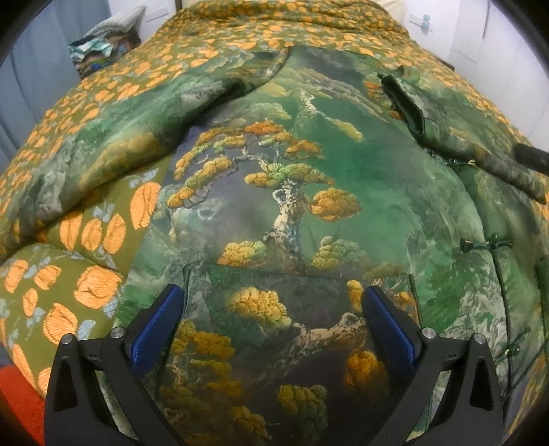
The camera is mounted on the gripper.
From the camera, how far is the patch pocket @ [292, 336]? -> Approx. 9.6 cm.
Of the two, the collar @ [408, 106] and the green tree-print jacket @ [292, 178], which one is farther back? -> The collar.
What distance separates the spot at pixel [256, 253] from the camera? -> Approx. 11.8 cm.
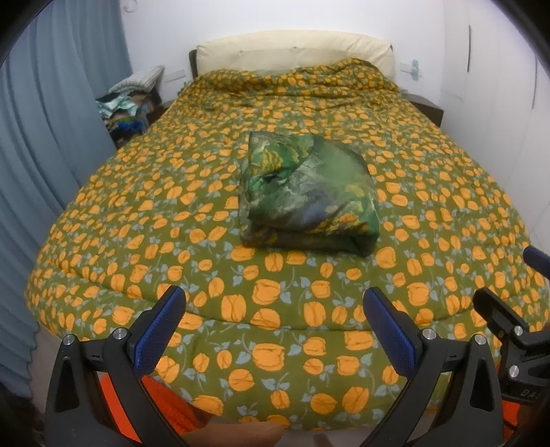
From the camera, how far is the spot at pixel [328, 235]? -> Approx. 39.6 cm.
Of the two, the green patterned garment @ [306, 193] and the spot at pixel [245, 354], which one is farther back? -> The green patterned garment @ [306, 193].
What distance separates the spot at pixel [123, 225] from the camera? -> Approx. 50.7 cm.
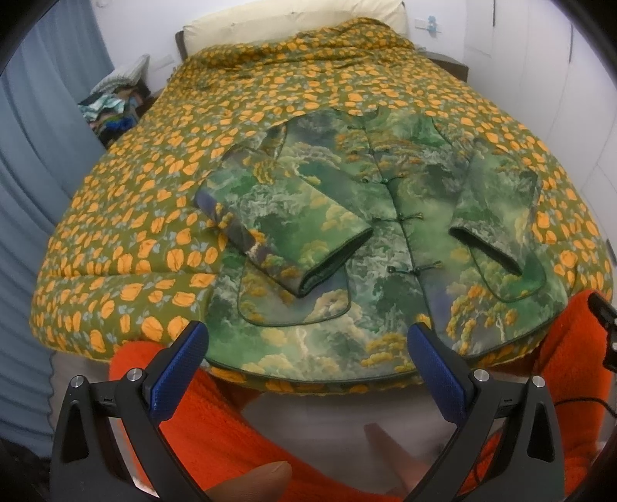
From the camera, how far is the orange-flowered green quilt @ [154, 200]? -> Approx. 48.7 cm.
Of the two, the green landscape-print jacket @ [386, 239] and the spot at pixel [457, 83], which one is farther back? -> The spot at pixel [457, 83].
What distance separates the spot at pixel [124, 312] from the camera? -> Approx. 29.8 cm.
